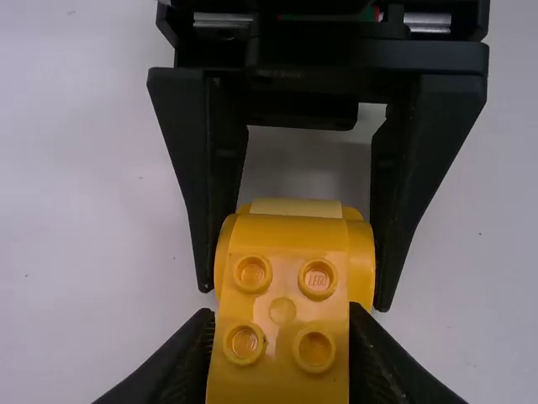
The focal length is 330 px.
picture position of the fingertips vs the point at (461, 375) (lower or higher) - higher
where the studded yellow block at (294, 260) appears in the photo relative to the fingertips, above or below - above
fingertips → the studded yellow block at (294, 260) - 0.8 inches
